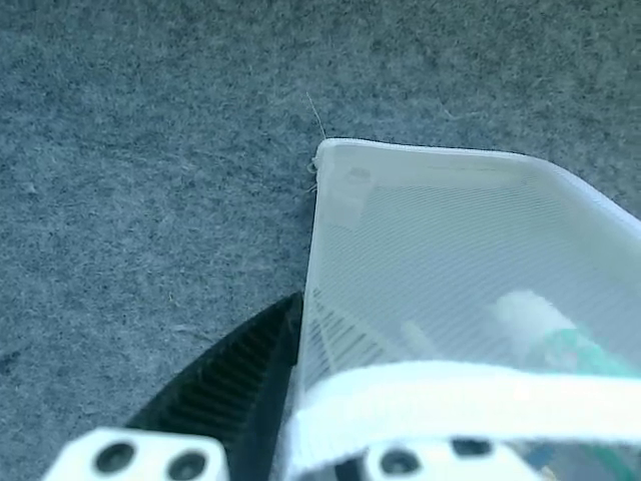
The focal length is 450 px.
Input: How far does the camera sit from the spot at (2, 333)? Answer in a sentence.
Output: The spot at (2, 333) sits 25.7cm from the camera.
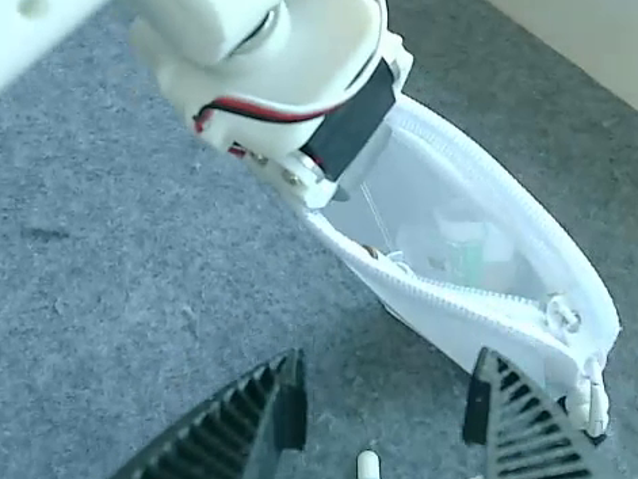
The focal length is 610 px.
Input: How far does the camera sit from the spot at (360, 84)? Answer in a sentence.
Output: The spot at (360, 84) sits 14.3cm from the camera.
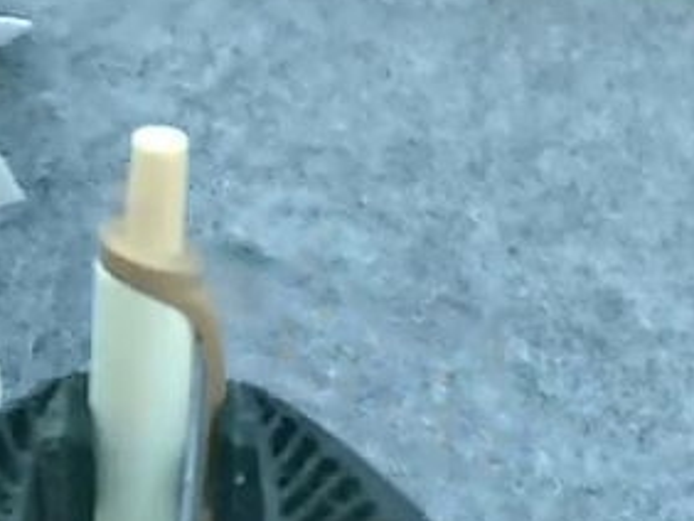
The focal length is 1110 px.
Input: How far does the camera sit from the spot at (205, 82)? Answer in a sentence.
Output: The spot at (205, 82) sits 24.6cm from the camera.
